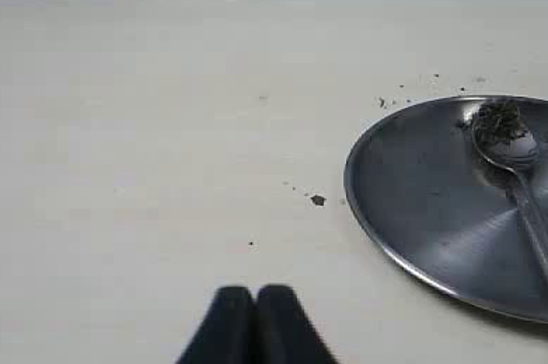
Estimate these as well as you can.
Question: Do you know how far the fingertips are from the plate located at (423, 202)? A rough figure will do. Tell me briefly.
Answer: Something like 297 millimetres.

Question: Does the spoon located at (529, 217) sit on the left-hand side of the gripper in this picture? True or false?
Answer: False.

Question: Advance the TCP 100 millimetres along its approach direction: would it remain short of the spoon located at (529, 217)? True or false?
Answer: True.

